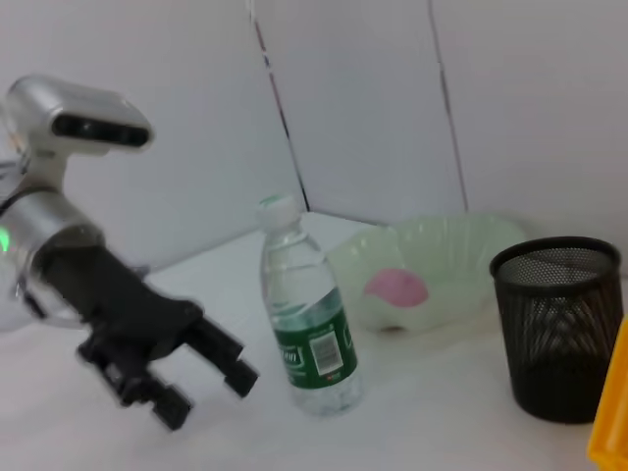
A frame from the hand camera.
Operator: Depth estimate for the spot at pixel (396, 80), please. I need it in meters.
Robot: 0.734 meters
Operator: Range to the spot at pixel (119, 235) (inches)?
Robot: 36.5 inches
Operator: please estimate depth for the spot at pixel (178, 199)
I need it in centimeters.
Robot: 95.8 centimeters
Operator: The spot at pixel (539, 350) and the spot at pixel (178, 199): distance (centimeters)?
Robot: 69.0 centimeters
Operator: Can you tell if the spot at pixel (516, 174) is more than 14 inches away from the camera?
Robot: Yes
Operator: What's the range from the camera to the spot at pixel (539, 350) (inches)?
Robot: 15.5 inches
